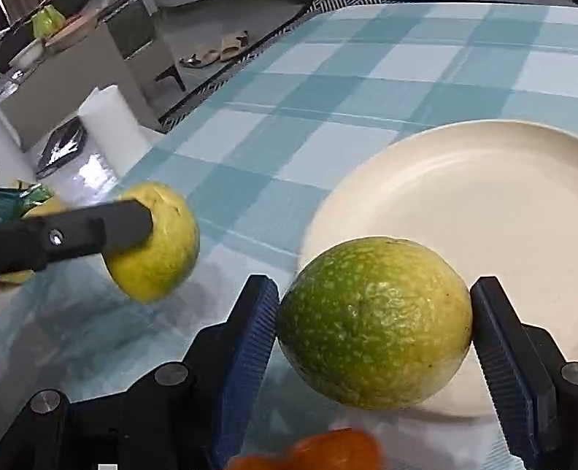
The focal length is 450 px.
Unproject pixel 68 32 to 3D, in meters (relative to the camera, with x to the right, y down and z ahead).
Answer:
(-0.673, -0.553, 1.104)

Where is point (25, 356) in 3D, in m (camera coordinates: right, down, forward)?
(-0.250, 0.118, 0.356)

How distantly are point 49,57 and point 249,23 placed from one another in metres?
1.433

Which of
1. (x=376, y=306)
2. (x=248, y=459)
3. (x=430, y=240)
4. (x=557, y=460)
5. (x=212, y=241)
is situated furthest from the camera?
(x=212, y=241)

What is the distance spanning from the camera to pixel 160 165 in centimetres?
48.1

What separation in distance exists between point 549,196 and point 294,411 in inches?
8.36

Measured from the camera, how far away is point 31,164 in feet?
2.894

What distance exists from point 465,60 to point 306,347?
41.2cm

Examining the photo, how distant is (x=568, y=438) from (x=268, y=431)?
0.207m

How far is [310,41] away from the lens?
574 millimetres

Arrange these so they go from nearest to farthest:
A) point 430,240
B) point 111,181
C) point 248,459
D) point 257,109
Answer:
point 248,459, point 430,240, point 257,109, point 111,181

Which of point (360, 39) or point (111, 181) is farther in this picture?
point (111, 181)

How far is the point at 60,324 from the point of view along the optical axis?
14.47 inches

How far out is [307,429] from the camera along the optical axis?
9.29 inches

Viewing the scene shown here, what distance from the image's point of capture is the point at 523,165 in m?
0.282

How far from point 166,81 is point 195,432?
6.792ft

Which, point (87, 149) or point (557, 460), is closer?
point (557, 460)

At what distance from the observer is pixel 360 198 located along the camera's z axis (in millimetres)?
306

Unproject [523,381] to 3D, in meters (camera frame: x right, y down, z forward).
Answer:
(0.042, 0.029, 0.073)

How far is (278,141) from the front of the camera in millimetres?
432

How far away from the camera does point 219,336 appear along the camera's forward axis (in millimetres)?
95

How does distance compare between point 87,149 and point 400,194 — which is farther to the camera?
point 87,149
